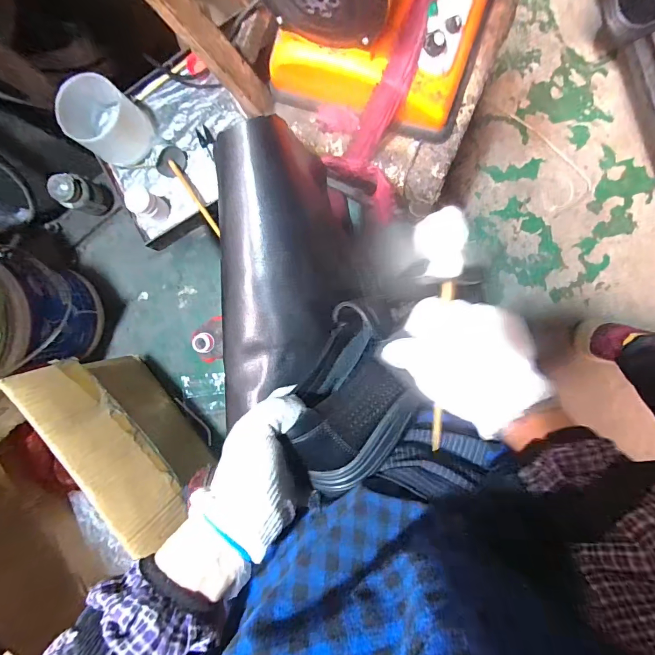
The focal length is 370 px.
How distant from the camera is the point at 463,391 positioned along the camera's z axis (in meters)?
0.294

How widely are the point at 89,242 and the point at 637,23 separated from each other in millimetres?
1121

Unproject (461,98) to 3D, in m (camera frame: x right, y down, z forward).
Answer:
(0.170, -0.290, 0.470)

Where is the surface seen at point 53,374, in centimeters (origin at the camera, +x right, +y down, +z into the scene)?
(-42.3, 7.3, 57.3)

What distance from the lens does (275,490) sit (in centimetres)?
26.4

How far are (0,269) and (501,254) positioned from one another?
91.4 centimetres

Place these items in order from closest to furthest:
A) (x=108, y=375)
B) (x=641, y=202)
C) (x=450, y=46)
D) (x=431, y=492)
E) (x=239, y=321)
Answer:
(x=431, y=492) < (x=239, y=321) < (x=450, y=46) < (x=108, y=375) < (x=641, y=202)

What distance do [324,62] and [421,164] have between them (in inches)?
6.57

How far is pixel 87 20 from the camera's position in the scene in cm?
70.9

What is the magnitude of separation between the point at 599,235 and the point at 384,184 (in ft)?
1.782

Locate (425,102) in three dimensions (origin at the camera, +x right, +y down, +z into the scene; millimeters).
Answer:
(114, -262, 432)

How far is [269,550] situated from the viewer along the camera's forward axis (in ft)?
0.983

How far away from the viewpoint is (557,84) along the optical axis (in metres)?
0.761

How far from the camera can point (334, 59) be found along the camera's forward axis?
0.413 m

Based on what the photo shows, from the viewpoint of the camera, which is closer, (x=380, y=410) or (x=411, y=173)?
(x=380, y=410)

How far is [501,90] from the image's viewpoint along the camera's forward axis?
0.768 metres

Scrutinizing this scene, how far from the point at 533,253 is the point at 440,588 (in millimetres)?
756

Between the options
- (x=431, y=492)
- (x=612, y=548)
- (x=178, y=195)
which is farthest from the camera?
(x=178, y=195)

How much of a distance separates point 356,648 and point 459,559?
0.301ft

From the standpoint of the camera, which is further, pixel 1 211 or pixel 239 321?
pixel 1 211

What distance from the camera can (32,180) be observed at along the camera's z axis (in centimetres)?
69.4

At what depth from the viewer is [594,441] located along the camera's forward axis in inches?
9.54

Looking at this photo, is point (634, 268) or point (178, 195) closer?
point (178, 195)
